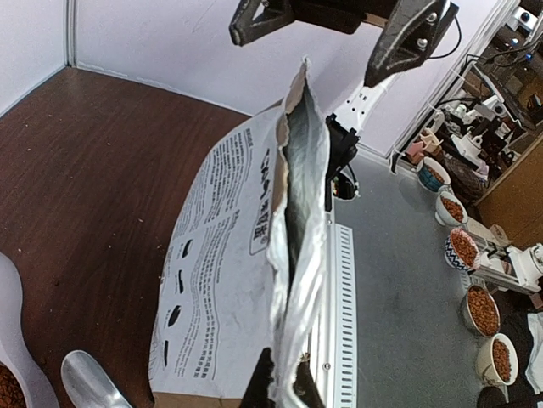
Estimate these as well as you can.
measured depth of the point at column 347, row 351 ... 398mm
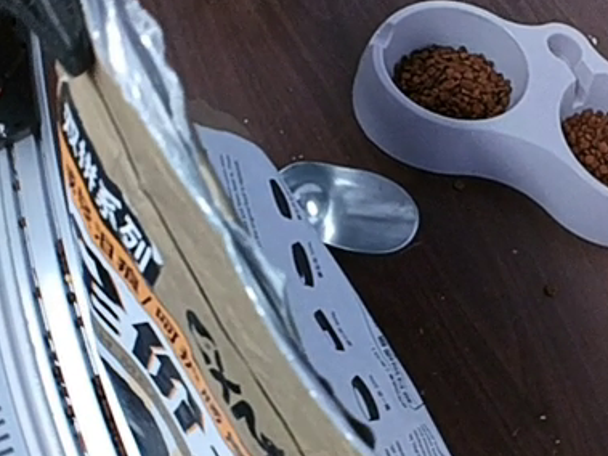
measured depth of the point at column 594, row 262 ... 394mm
